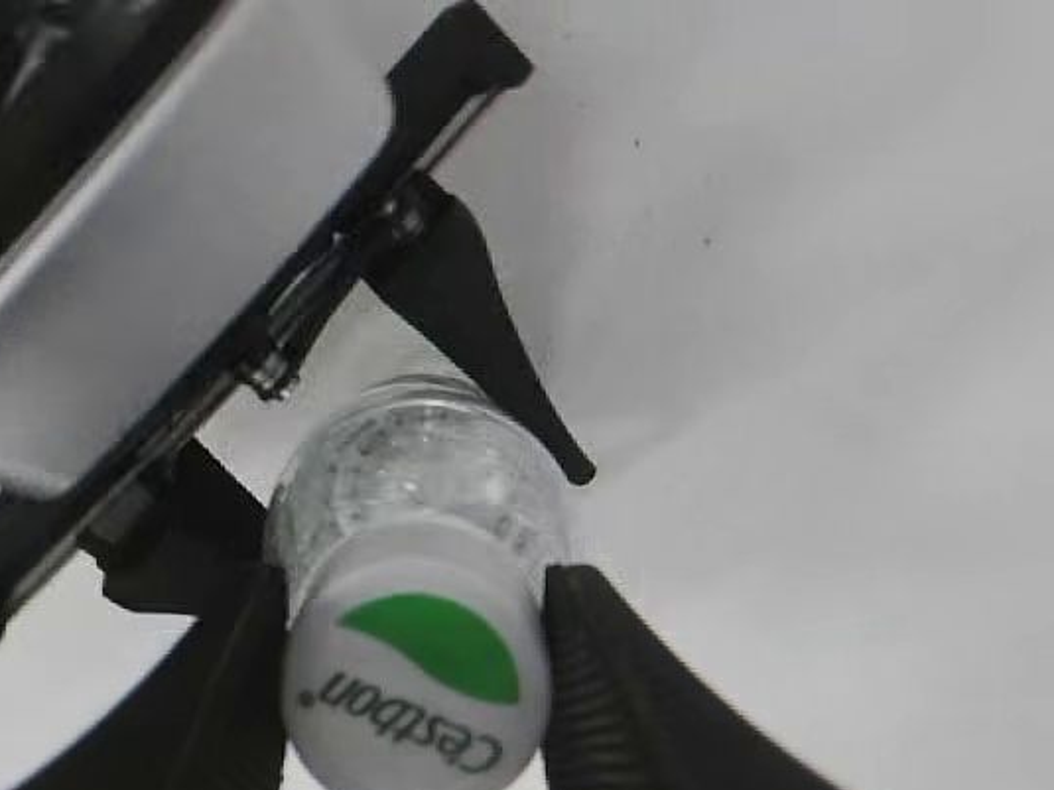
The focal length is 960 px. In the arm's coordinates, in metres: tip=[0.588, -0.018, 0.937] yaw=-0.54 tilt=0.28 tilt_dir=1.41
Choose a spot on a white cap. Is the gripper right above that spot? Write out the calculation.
White cap: at (408, 680)
Spot straight below the gripper: (419, 639)
Gap right in the picture ≈ 0.001 m
Gap up in the picture ≈ -0.001 m
Picture right, in the arm's axes = (cos(yaw), sin(yaw)) = (cos(-0.54), sin(-0.54)) = (0.858, -0.514)
Picture up, in the arm's axes = (-sin(yaw), cos(yaw)) = (0.514, 0.858)
Move = gap right * picture right + gap up * picture up = 0.001 * (0.858, -0.514) + (-0.001) * (0.514, 0.858) = (0.000, -0.001) m
Goal = tip + move = (0.588, -0.018) + (0.000, -0.001) = (0.588, -0.019) m
Distance to move = sqrt(0.000^2 + (-0.001)^2) = 0.001 m
Lined up (within 0.02 m)? 0.001 < 0.02, so yes
